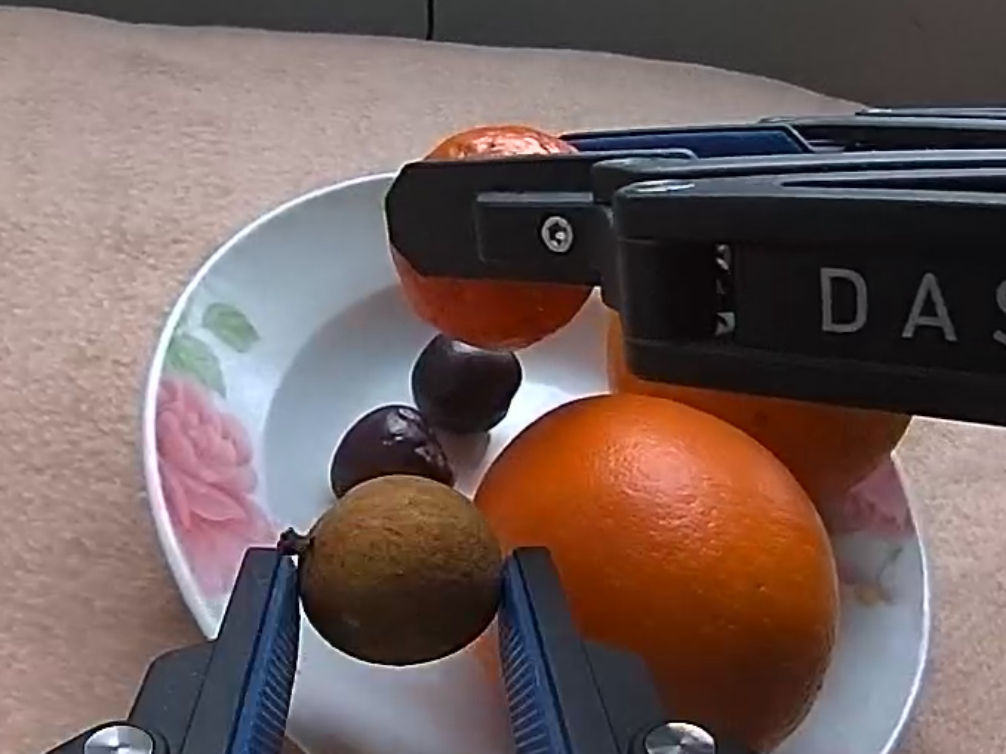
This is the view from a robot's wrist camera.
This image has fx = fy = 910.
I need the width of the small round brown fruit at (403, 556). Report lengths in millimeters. 26
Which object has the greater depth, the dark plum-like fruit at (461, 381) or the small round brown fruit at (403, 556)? dark plum-like fruit
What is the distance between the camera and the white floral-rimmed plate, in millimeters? 200
